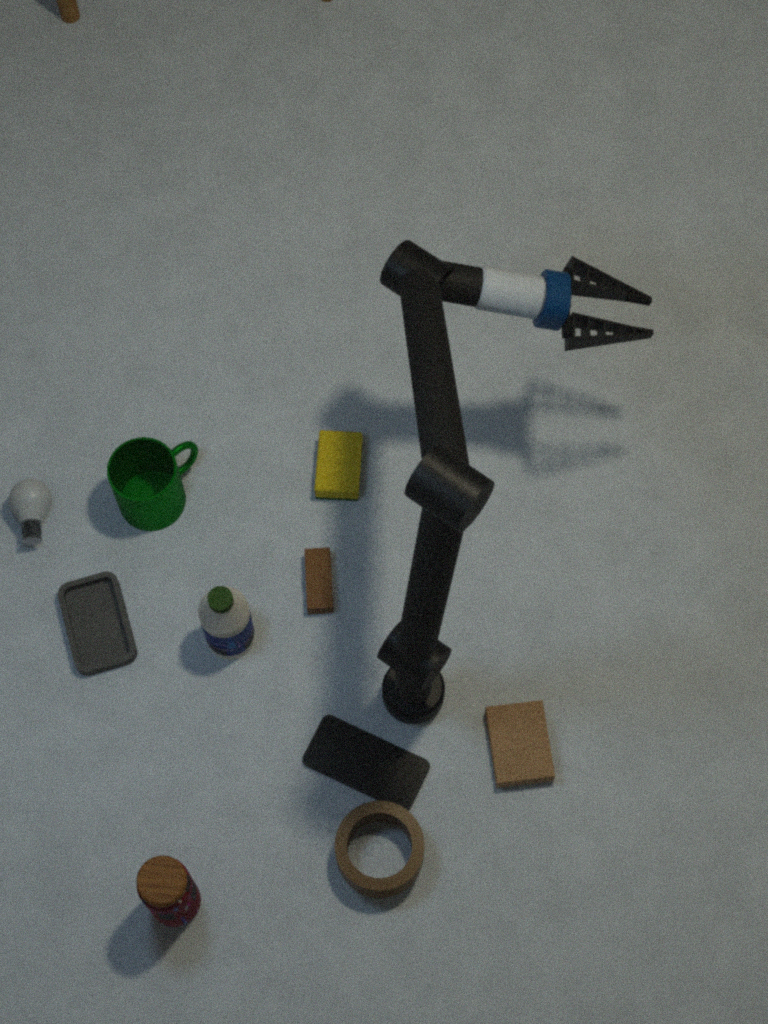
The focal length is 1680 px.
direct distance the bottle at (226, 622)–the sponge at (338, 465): 0.3 m
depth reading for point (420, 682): 1.9 m
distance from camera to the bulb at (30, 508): 2.1 m
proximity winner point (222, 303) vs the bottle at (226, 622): the bottle at (226, 622)
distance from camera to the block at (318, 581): 2.1 m
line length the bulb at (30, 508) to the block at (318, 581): 0.4 m
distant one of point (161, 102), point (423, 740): point (161, 102)
